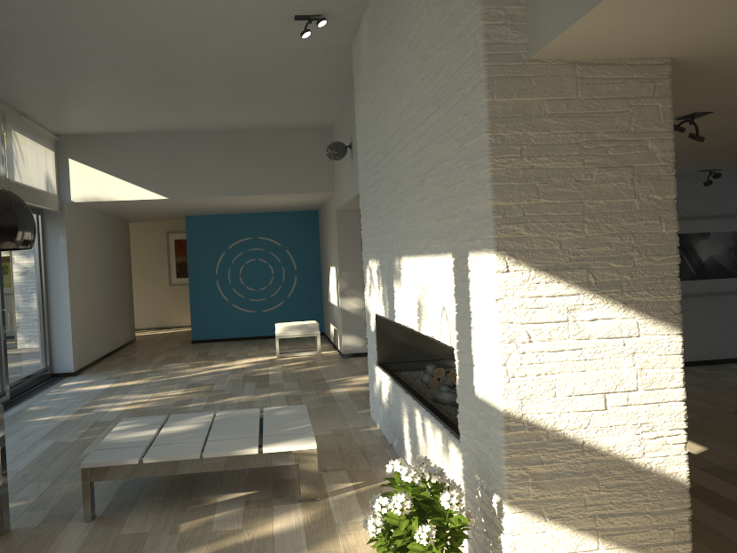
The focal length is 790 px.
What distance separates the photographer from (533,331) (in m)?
2.77

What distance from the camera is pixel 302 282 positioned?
13.8 m

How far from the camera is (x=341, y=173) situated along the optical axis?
9430mm

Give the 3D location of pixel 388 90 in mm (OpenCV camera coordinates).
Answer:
(121, -1117, 4731)

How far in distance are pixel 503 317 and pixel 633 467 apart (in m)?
0.73

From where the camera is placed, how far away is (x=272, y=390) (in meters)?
8.08

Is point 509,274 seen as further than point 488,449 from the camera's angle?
No

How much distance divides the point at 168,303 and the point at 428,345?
1224 cm

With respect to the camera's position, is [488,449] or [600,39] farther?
[488,449]

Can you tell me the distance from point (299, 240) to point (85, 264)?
155 inches

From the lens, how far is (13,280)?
28.9 feet

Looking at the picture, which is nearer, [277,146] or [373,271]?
[373,271]

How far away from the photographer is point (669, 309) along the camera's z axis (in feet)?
9.30

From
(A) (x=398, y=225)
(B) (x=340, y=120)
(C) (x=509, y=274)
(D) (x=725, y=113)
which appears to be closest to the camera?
(C) (x=509, y=274)

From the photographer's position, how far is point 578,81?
2.78 metres

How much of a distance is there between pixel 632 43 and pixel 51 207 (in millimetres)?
8411

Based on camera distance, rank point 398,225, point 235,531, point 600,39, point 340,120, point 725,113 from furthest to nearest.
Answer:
point 340,120 → point 398,225 → point 725,113 → point 235,531 → point 600,39

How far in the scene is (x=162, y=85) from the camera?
756cm

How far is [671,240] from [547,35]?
0.88 metres

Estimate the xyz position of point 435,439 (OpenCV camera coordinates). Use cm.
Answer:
(33, 81, 389)

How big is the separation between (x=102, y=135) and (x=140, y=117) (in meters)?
1.20

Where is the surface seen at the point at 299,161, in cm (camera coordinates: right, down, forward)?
(-90, -152, 1033)

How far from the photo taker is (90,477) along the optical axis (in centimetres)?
409
